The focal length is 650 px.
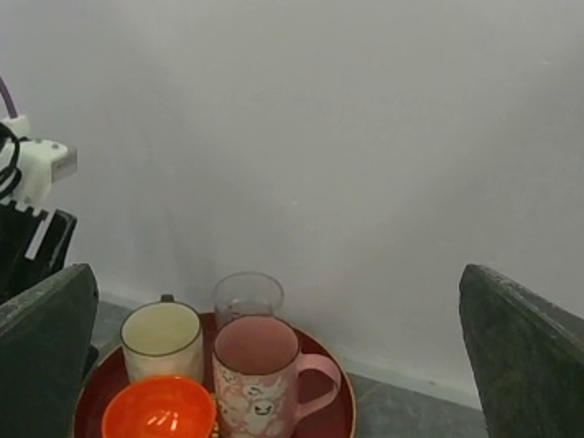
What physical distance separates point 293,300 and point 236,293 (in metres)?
0.077

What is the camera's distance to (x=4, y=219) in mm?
531

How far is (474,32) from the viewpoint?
573 mm

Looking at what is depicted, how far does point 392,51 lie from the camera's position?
60.8cm

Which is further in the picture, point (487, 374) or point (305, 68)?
point (305, 68)

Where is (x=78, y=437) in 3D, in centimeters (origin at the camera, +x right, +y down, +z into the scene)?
(-22.1, 22.5, 66.8)

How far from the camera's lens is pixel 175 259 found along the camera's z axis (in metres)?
0.847

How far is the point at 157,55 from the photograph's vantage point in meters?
0.702

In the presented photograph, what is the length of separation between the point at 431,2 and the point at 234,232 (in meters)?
0.361

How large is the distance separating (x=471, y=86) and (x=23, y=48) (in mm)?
524

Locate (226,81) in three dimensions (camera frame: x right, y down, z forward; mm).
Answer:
(-71, -148, 688)

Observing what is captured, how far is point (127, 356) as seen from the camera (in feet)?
2.263

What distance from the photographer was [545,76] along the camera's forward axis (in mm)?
570

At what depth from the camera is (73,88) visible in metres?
0.766

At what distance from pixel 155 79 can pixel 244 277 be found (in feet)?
0.837

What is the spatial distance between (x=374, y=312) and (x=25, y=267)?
1.306 feet

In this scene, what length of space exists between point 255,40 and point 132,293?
16.72 inches

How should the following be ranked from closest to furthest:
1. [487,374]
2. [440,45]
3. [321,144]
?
1. [487,374]
2. [440,45]
3. [321,144]

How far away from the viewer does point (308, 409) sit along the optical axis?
2.203ft

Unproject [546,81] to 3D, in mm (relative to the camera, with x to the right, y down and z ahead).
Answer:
(228, -123, 571)

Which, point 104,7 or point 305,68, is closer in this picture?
point 305,68

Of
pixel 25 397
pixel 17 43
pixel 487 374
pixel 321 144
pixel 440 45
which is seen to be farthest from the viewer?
pixel 17 43

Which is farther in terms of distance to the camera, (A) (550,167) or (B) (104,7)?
(B) (104,7)
